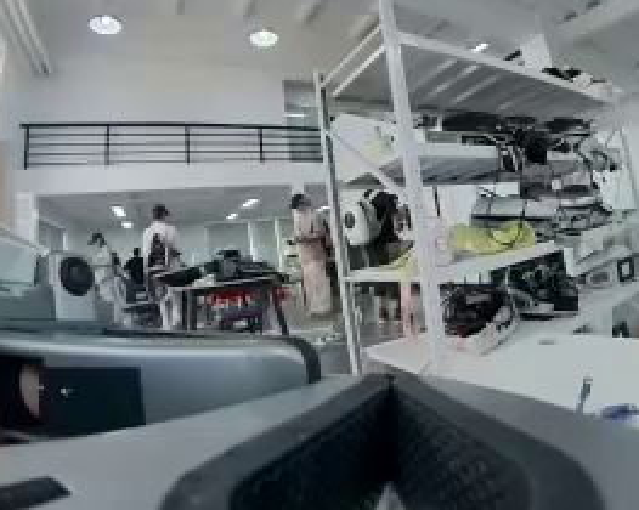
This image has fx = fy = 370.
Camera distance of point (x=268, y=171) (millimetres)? Depth: 7490 millimetres.
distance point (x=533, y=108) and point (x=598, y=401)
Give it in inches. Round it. Looks like 79 inches.
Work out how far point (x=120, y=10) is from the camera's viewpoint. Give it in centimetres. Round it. About 533 centimetres.
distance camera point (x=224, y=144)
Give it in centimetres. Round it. It's 715 centimetres away.
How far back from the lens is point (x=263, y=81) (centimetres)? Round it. Point (x=263, y=81) sits about 735 centimetres away.
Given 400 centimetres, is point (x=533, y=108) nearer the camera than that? yep
